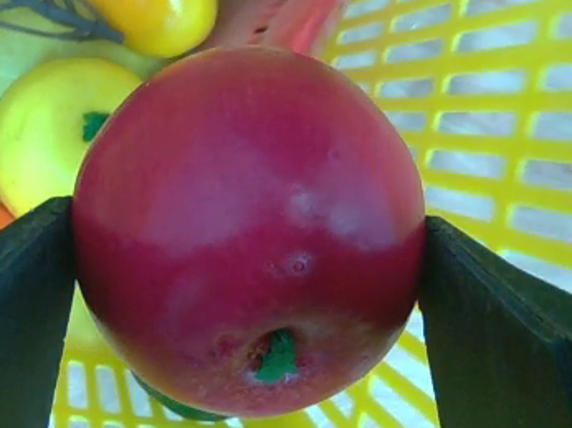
How broad is the glossy red apple @ <250, 202>?

To grasp the glossy red apple @ <250, 202>, the gripper must open about 6.8 centimeters.

Do you think the glossy red apple @ <250, 202> or the watermelon slice @ <291, 9> is closer to the camera?

The glossy red apple @ <250, 202> and the watermelon slice @ <291, 9> differ in depth, and the closer of them is the glossy red apple.

